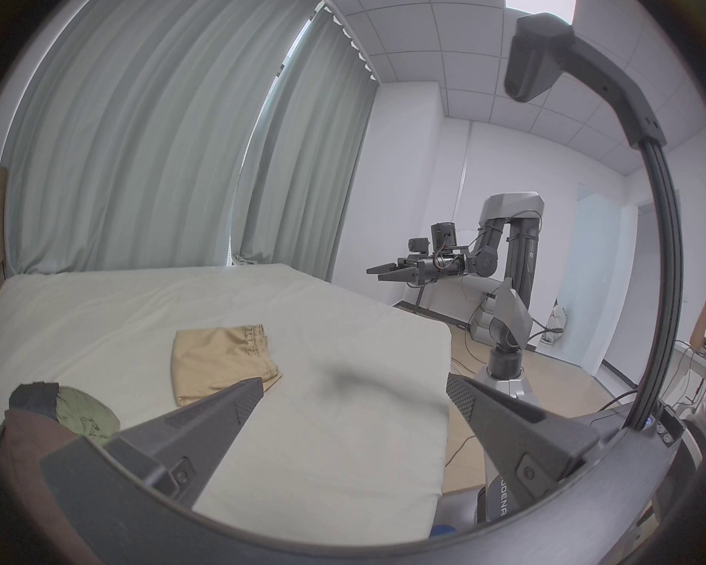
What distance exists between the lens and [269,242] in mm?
1548

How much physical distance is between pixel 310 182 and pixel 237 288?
4.131 feet

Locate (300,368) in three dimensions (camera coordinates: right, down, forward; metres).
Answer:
(-0.141, 0.230, 0.493)

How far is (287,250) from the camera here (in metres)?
1.764

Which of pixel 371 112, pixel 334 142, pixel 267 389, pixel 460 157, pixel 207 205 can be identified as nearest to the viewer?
pixel 267 389

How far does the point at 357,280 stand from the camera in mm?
2335

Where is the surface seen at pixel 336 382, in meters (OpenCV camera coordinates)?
(-0.042, 0.259, 0.478)

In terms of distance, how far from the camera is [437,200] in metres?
2.502

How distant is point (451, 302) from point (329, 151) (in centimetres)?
238.2

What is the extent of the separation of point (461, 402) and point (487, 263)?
1.143 ft

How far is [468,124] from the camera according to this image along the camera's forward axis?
7.187 ft

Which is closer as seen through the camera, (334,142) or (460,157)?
(334,142)

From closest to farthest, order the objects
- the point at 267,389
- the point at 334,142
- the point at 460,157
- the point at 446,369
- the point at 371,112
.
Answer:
1. the point at 267,389
2. the point at 446,369
3. the point at 334,142
4. the point at 371,112
5. the point at 460,157

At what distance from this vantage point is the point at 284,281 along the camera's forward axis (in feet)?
4.039

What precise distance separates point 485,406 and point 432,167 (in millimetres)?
2953

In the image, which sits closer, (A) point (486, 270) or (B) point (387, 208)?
(A) point (486, 270)

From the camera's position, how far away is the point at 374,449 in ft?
1.006

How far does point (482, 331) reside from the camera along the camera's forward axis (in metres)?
2.112

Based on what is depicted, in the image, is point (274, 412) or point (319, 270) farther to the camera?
point (319, 270)

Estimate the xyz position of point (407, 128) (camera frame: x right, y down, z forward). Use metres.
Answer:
(0.648, -1.802, 1.911)

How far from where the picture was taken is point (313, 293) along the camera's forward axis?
114.9 centimetres

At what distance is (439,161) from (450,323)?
2302mm

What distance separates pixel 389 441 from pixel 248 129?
1.685 meters
